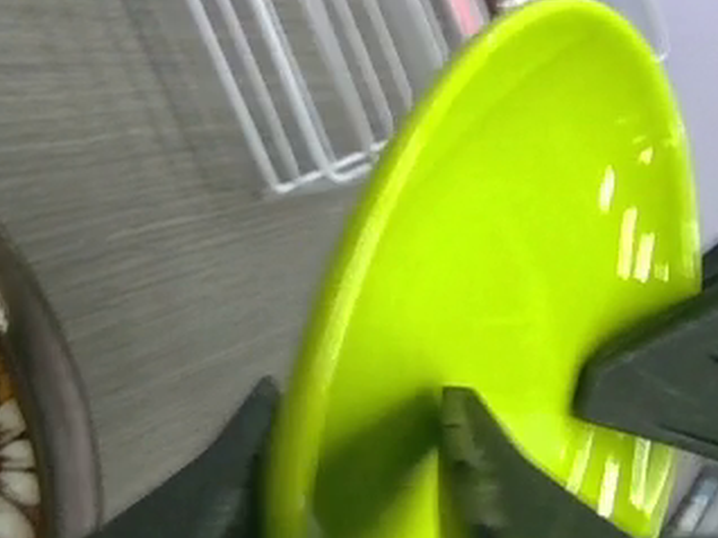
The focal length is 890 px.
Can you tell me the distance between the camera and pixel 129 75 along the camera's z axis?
0.339 m

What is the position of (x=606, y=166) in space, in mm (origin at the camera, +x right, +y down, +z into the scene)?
(51, -21, 182)

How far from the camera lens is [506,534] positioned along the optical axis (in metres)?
0.082

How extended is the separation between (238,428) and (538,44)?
0.265 feet

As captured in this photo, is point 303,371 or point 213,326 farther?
point 213,326

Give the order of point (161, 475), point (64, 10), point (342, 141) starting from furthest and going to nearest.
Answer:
point (342, 141), point (64, 10), point (161, 475)

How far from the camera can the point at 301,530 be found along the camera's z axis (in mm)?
105

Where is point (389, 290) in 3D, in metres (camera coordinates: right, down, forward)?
(0.005, 0.003, 0.138)

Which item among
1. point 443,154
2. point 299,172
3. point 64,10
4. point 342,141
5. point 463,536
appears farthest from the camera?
point 342,141

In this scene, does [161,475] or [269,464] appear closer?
[269,464]

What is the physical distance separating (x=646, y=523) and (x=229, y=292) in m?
0.190

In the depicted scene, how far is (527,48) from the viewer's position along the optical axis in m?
0.147

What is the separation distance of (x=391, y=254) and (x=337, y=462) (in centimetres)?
3.2

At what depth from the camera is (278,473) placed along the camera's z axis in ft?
0.343

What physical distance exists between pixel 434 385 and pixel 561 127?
5.5 cm

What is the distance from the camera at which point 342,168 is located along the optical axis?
43.1 cm

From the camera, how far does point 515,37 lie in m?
0.138

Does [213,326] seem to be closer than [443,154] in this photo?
No

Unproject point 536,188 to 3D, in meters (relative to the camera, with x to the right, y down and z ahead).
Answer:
(0.034, -0.015, 0.172)

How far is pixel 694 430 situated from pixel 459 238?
0.295 ft

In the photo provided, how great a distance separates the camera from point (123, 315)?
0.305 meters

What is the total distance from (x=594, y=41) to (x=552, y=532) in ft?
0.338

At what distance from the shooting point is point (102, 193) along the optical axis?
313 millimetres
